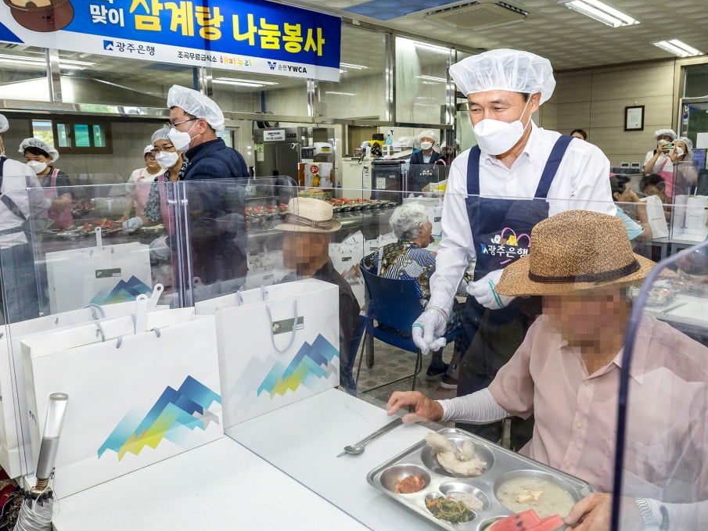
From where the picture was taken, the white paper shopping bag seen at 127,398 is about 1.45 m away.
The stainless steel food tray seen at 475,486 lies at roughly 1.29 m from the camera.
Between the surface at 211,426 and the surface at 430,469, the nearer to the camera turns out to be the surface at 430,469.
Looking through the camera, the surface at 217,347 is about 1.60 m away.
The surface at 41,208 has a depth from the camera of 1.80 m.
